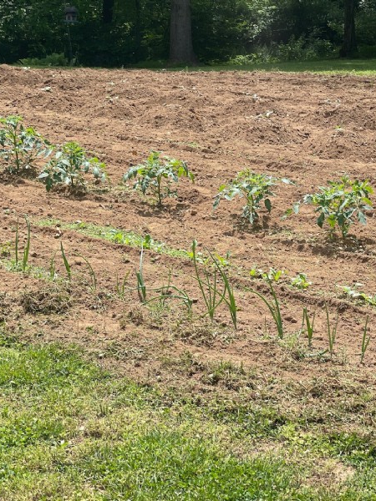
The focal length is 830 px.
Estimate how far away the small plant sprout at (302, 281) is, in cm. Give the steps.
Edge pixels: (290, 282), (311, 282)
True size: about 15.3 cm
Apparent size = 311 - 290 = 21 px
Distance from the camera = focal length * true size / apparent size = 830 * 15.3 / 21 = 604.7 cm
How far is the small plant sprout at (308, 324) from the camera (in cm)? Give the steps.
Edge pixels: (304, 307), (310, 347)
True size: about 23.3 cm
Apparent size = sqrt((310 - 304)^2 + (347 - 307)^2) = 40 px
Distance from the camera = focal length * true size / apparent size = 830 * 23.3 / 40 = 483.5 cm
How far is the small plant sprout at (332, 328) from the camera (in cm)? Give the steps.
Edge pixels: (328, 308), (331, 358)
True size: about 29.1 cm
Apparent size = sqrt((331 - 328)^2 + (358 - 308)^2) = 50 px
Distance from the camera = focal length * true size / apparent size = 830 * 29.1 / 50 = 483.1 cm
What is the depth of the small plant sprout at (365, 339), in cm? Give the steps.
Edge pixels: (368, 316), (361, 362)
True size: about 26.6 cm
Apparent size = sqrt((368 - 361)^2 + (362 - 316)^2) = 47 px
Distance from the camera = focal length * true size / apparent size = 830 * 26.6 / 47 = 469.7 cm
